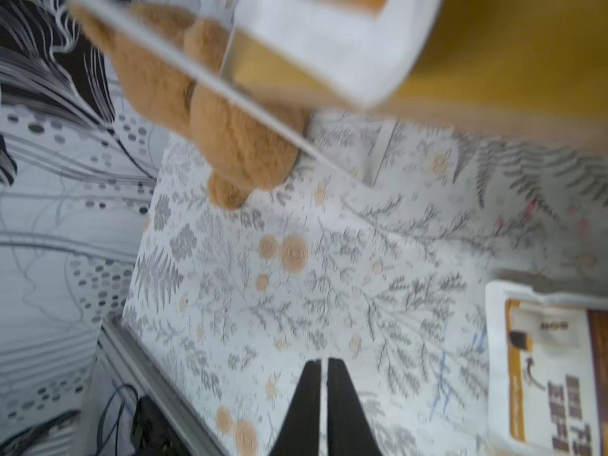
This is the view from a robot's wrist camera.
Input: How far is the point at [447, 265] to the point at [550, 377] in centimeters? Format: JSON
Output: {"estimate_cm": 8.2}
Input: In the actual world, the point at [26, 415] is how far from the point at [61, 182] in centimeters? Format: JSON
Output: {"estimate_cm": 40.9}
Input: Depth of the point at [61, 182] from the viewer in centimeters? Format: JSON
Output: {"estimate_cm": 46.0}
